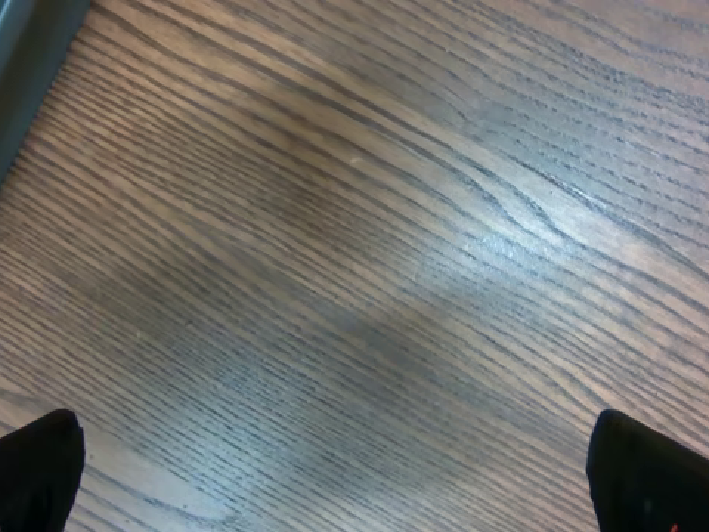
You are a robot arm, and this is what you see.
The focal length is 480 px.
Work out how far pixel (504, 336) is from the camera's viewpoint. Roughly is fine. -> 17 cm
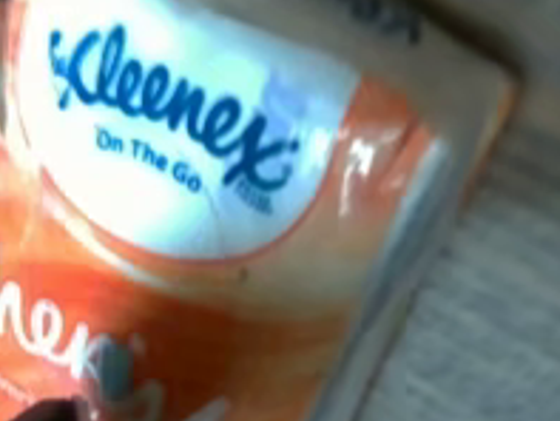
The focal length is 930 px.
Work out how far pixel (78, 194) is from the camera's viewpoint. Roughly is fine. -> 10 cm
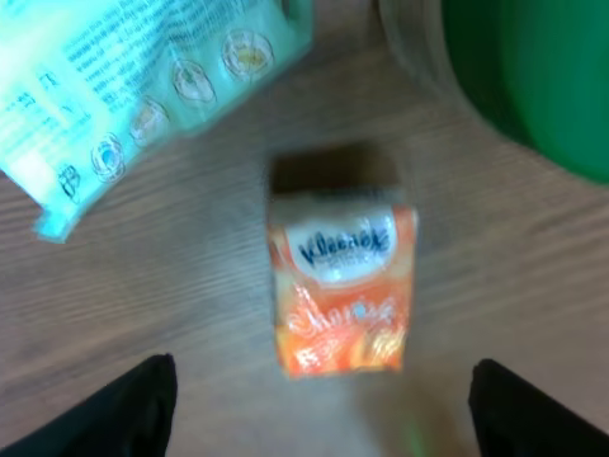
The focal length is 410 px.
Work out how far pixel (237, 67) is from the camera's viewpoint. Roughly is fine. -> 10 cm
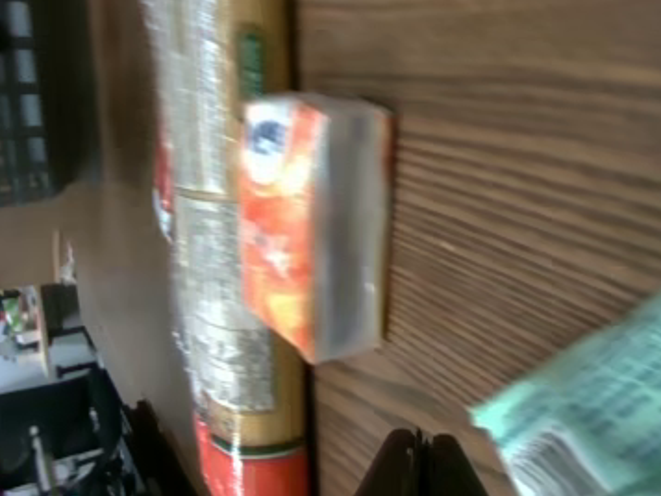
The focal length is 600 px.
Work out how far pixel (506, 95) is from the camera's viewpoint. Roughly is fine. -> 13 cm
